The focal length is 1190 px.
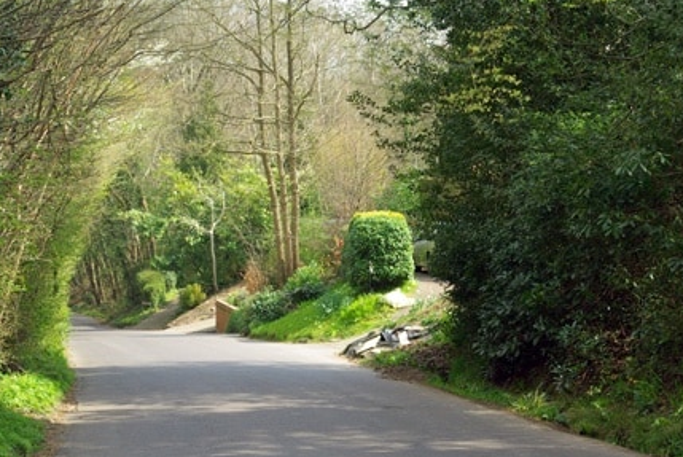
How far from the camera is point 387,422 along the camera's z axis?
14744 mm

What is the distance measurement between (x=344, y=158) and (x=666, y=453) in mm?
37290

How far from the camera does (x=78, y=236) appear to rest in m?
25.4

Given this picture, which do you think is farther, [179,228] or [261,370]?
[179,228]

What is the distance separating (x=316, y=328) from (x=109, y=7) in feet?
71.8

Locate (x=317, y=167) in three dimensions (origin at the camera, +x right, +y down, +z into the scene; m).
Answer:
(-0.99, -2.50, 49.09)

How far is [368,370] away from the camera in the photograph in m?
24.2

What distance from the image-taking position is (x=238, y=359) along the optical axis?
1098 inches

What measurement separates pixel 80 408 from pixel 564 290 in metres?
7.33

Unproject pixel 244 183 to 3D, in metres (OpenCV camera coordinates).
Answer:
(-4.46, -2.05, 54.42)

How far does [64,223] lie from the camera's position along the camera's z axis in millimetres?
22196

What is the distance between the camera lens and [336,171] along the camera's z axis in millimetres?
48465

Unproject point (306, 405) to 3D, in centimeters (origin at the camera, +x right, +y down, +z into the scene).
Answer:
(-50, 250, 1684)

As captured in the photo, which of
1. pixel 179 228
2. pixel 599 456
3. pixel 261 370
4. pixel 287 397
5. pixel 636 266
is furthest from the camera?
pixel 179 228

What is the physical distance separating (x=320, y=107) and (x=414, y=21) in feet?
107

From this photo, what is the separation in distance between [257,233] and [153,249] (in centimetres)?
1283

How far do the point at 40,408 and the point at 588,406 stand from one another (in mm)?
7512

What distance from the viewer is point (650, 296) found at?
14178 millimetres

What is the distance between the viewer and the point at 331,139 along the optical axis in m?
49.3

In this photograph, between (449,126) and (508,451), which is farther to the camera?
(449,126)

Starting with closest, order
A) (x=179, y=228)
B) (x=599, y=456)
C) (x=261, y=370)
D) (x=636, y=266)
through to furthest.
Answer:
(x=599, y=456) < (x=636, y=266) < (x=261, y=370) < (x=179, y=228)

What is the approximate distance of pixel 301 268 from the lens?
45135 mm

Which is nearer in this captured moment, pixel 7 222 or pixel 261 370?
pixel 7 222
